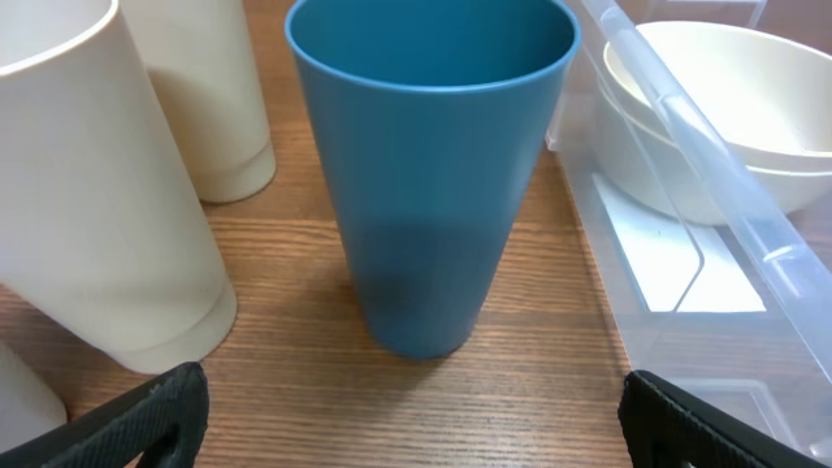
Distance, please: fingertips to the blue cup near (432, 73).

Around 131 millimeters

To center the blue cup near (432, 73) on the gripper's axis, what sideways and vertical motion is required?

7 millimeters right and 55 millimeters up

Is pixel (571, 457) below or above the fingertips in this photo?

Below

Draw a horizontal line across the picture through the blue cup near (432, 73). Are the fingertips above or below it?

Below

